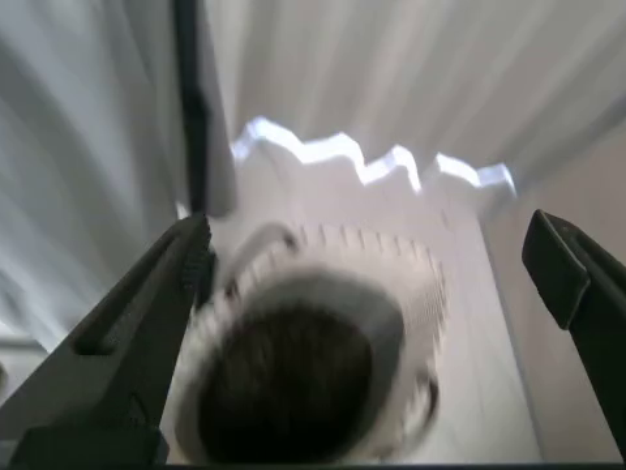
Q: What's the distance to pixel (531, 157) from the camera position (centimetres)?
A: 137.9
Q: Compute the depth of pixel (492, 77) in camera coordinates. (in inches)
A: 41.6
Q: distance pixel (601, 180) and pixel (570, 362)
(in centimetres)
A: 45.7
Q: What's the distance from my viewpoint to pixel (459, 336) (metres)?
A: 1.156
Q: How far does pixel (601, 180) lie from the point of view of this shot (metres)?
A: 0.988
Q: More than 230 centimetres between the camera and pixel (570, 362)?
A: no
